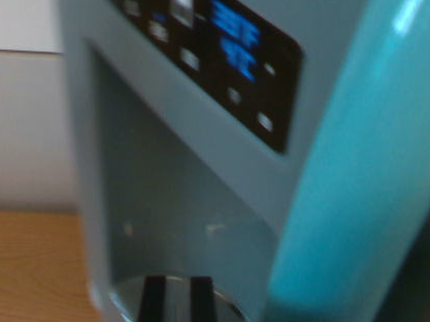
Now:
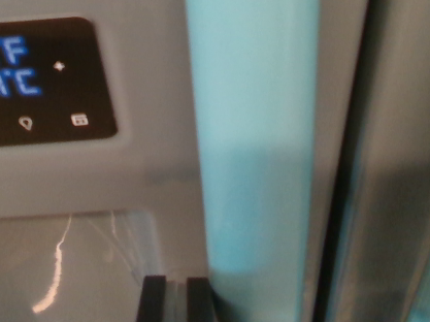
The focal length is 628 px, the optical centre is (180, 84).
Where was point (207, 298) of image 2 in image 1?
on the gripper
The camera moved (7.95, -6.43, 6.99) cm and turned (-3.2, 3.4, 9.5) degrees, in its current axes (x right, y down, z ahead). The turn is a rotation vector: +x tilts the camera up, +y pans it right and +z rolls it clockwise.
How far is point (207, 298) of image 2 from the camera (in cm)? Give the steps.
In image 1: it moves with the camera, so can't triangulate
Depth by eye ≈ 13.4 cm
